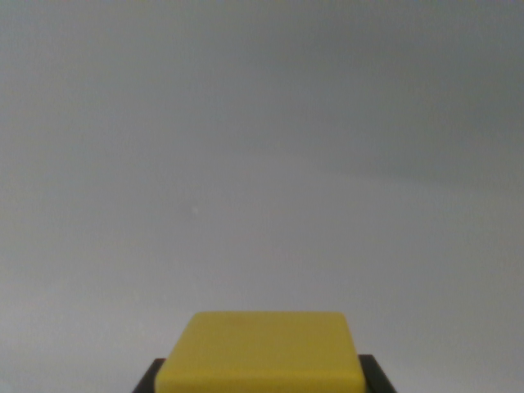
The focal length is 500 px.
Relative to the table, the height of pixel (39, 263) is 0.00m.
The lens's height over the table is 0.29m.
